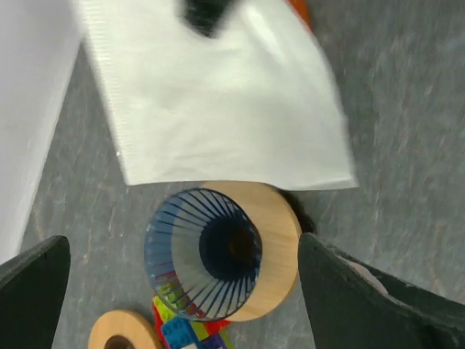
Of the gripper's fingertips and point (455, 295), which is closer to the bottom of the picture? Point (455, 295).
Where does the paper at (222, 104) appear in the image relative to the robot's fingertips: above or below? Above.
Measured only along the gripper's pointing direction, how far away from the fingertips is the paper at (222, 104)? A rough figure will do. 5cm.
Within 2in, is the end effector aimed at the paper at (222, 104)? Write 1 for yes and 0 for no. 1
